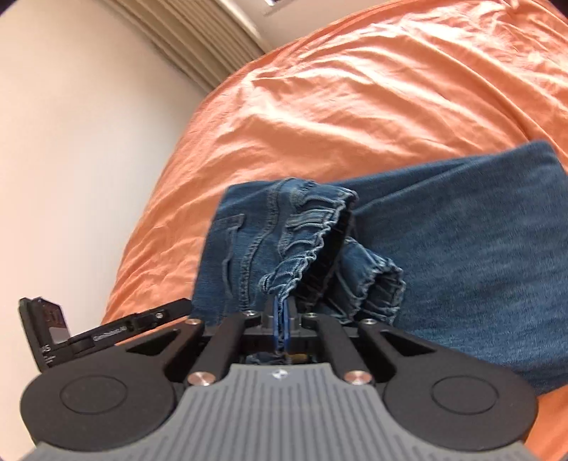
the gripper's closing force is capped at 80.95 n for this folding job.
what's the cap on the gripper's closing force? the closing force is capped at 80.95 n.
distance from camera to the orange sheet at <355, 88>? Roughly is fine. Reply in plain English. The range from the camera to the orange sheet at <355, 88> is 39cm.
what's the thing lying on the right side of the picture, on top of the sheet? it's a piece of dark blue fabric laid out flat.
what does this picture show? a black and grey gripper is reaching toward some blue denim clothing on a wrinkled orange sheet.
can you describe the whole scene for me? a gripper comes in from the bottom of the view over a surface covered with a rumpled orange sheet. a crumpled denim garment sits in the middle, with a flatter dark blue cloth to its right. a pale, plain area runs along the left side.
